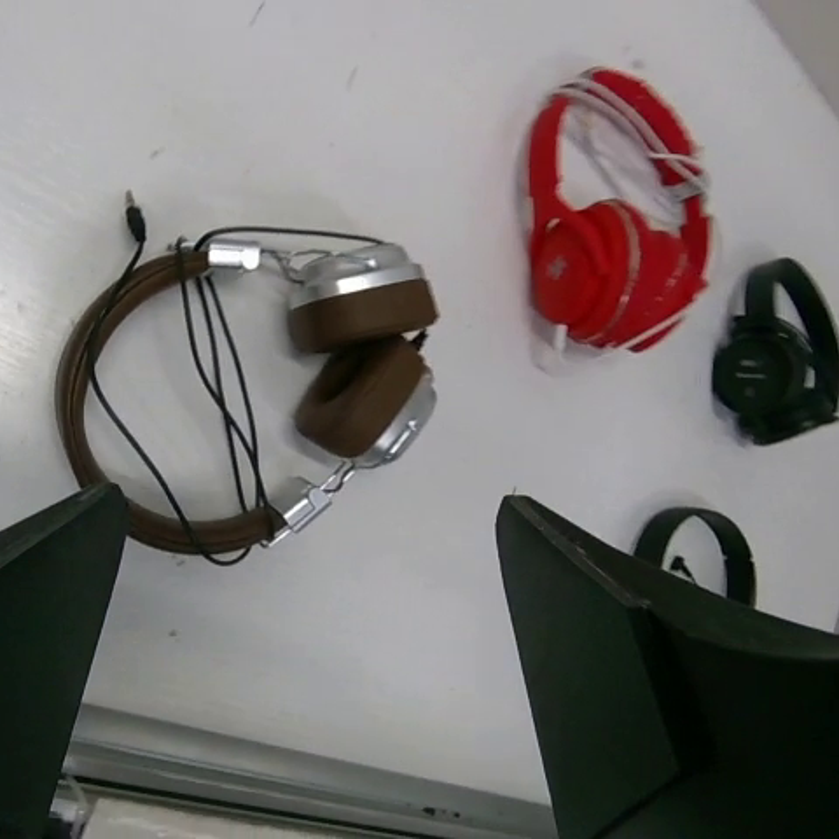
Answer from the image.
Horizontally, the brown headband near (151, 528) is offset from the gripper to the left.
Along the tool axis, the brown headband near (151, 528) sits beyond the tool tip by 90 mm.
